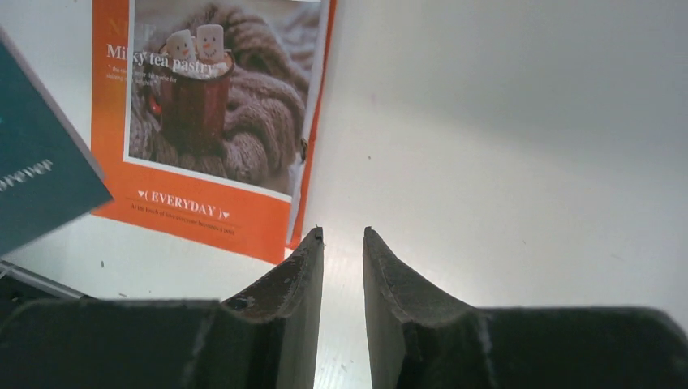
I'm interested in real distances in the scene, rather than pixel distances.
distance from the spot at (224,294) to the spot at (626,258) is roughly 31.5 cm
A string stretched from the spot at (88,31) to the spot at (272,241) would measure 23.9 cm.
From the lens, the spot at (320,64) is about 23.4 cm away.
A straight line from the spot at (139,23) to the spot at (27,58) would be 14.4 cm long.
